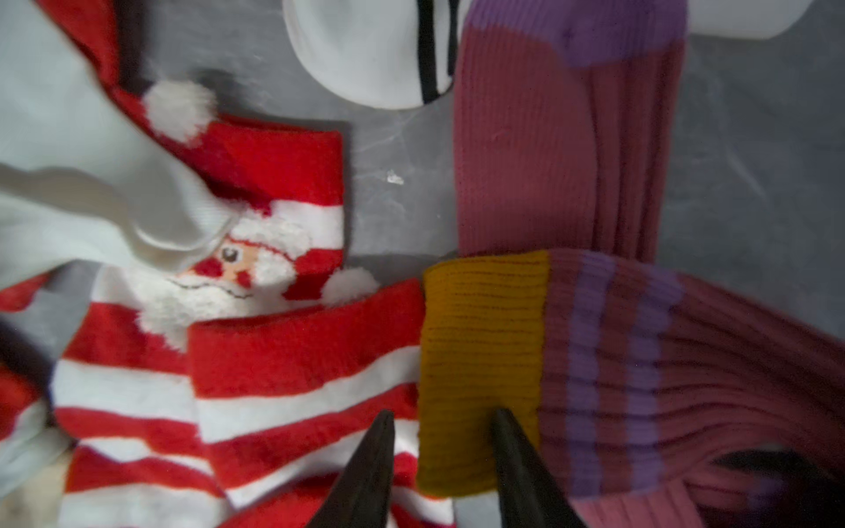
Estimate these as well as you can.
If the maroon-purple sock at (x=663, y=374) is handed over to where the red-and-white striped sock at (x=283, y=393) sits, which way does it travel in the image, left or right? left
Counting items across the picture from one side, which side, right or left, should you count from for the maroon-purple sock at (x=663, y=374) to be counted after the red-and-white striped sock at (x=283, y=393)? left
